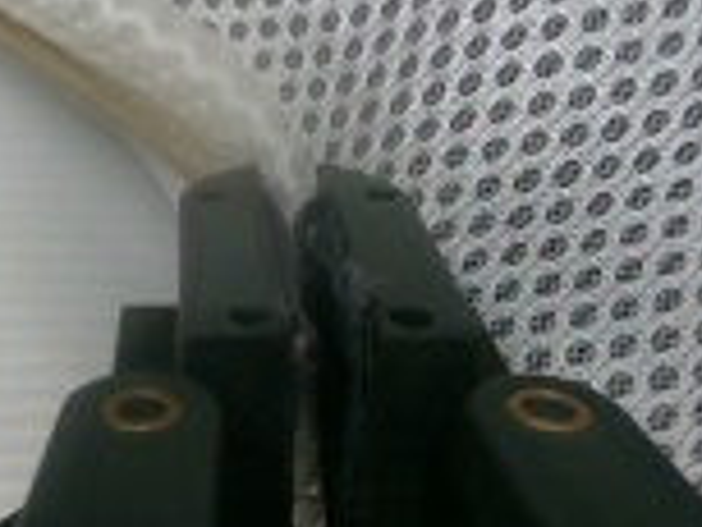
In this image, the depth of pixel column 259, row 396 is roughly 3.1 inches.
The distance from the camera to pixel column 534, row 451 comes out to 2.8 inches.
Pixel column 630, row 515 lies at roughly 2.6 inches from the camera.
Of pixel column 130, row 263 and pixel column 236, row 400, the lower depth value goes to pixel column 236, row 400.
Looking through the camera, pixel column 392, row 492 is about 3.3 inches away.
The distance from the camera to pixel column 162, row 442 comes out to 2.7 inches.
